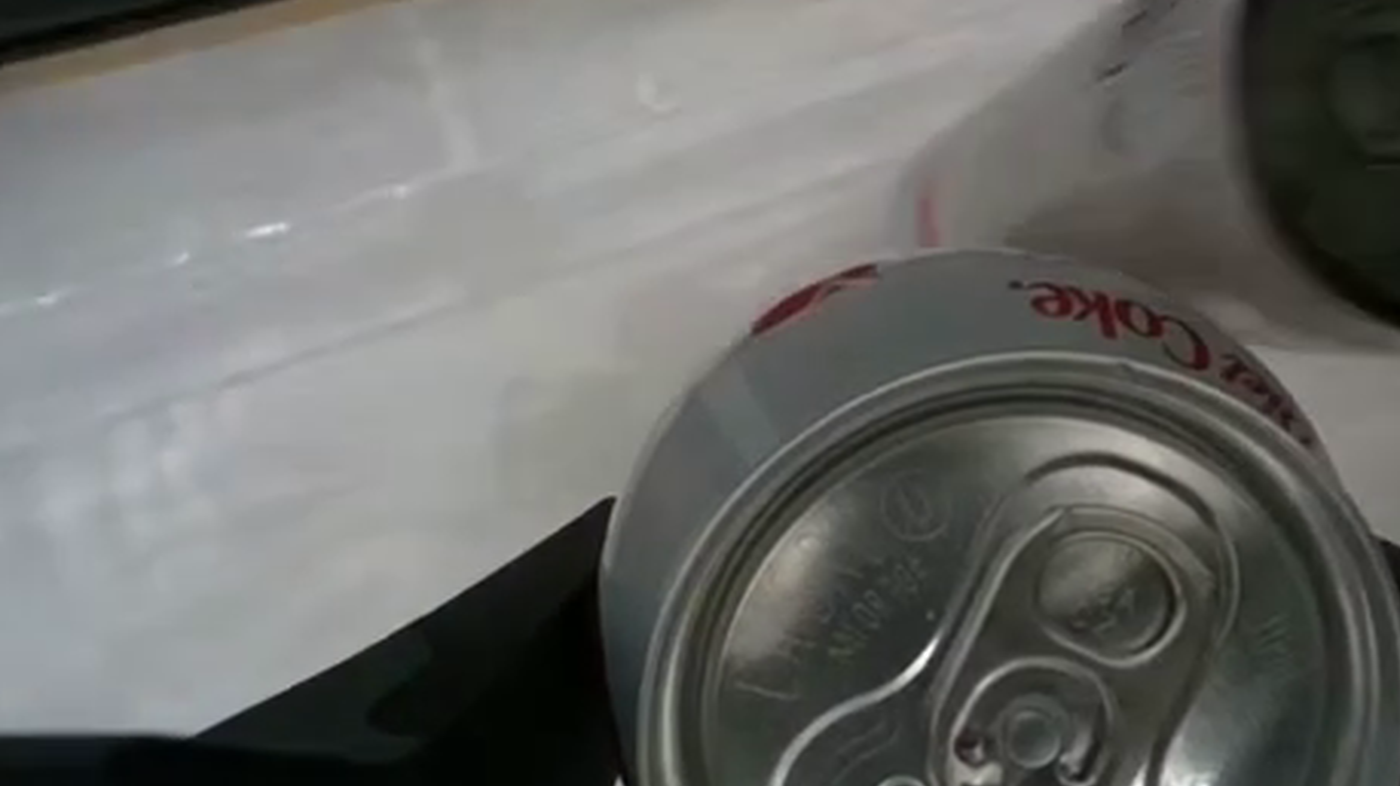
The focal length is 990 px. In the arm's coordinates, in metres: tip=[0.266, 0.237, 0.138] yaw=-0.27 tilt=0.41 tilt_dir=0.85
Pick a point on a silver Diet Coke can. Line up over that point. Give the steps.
Silver Diet Coke can: at (998, 619)
Spot straight below the gripper: (929, 541)
Offset right in the picture ≈ -0.005 m (as if seen from straight overhead; perspective puts the point's pixel right of the landing spot)
Offset up in the picture ≈ 0.001 m
Picture right, in the arm's axes = (cos(yaw), sin(yaw)) = (cos(-0.27), sin(-0.27)) = (0.964, -0.267)
Picture up, in the arm's axes = (-sin(yaw), cos(yaw)) = (0.267, 0.964)
Move = offset right × picture right + offset up × picture up = -0.005 × (0.964, -0.267) + 0.001 × (0.267, 0.964) = (-0.005, 0.002) m
Goal = tip + move = (0.266, 0.237) + (-0.005, 0.002) = (0.261, 0.239) m
Distance to move = √((-0.005)² + 0.002²) = 0.005 m
Lined up already (within 0.02 m)? 0.005 < 0.02, so yes
